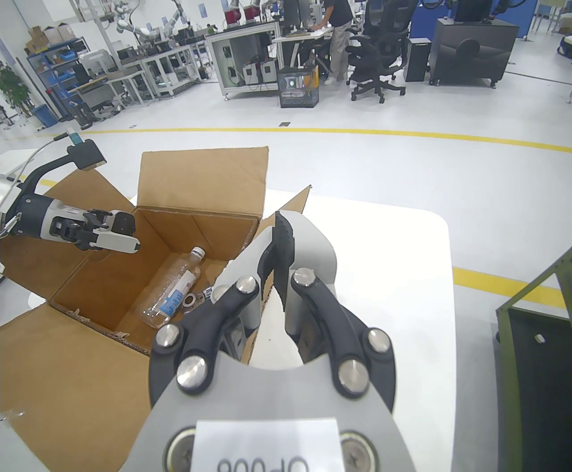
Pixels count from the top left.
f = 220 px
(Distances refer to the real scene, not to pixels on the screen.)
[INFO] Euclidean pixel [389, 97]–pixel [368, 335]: 298 centimetres
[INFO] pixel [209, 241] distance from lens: 44 centimetres
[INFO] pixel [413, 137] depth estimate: 175 centimetres
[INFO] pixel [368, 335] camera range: 7 centimetres
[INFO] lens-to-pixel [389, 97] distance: 232 centimetres
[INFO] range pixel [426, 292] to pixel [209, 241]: 42 centimetres
